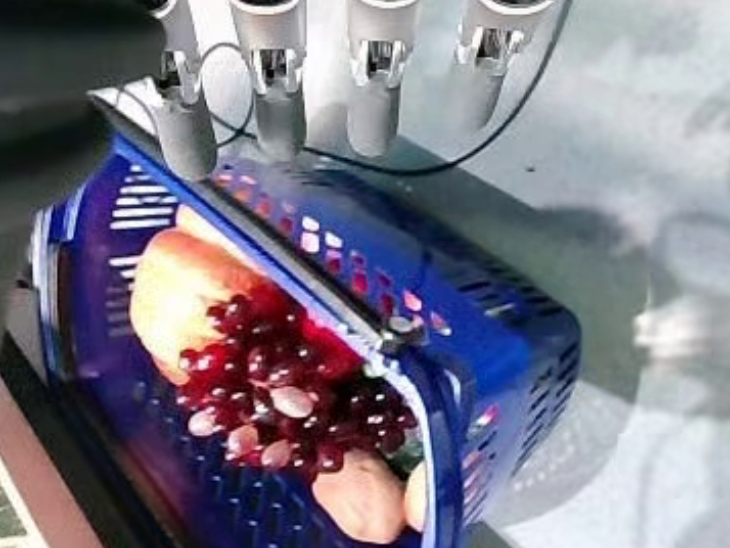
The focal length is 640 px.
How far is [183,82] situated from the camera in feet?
0.473

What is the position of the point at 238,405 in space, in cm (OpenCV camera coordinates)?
(-10.3, 10.7, 51.4)

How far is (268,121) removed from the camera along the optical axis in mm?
172

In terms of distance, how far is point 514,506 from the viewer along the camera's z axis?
72.8 centimetres

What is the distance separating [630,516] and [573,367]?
0.658 feet

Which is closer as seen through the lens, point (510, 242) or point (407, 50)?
point (407, 50)

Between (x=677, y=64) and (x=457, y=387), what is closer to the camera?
(x=457, y=387)

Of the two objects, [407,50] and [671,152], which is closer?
[407,50]

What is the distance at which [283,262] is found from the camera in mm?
364

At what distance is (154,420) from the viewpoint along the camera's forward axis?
2.038 ft

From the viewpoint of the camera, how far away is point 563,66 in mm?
639

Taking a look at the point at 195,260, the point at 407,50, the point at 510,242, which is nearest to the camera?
the point at 407,50

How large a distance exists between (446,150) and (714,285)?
285 millimetres

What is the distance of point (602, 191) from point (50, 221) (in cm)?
51.2

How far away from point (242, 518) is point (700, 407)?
421mm

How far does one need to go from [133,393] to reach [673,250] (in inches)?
20.68

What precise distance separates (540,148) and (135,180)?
39.1 cm

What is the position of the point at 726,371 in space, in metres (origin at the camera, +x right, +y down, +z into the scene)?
(0.312, 0.086, 0.589)

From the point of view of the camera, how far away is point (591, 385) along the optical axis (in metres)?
0.658

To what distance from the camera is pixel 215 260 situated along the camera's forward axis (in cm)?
55.0

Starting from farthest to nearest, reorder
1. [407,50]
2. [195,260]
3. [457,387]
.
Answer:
[195,260]
[457,387]
[407,50]

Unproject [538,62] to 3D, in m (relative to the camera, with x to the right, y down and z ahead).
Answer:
(0.165, -0.202, 0.653)

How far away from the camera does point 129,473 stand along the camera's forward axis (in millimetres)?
554
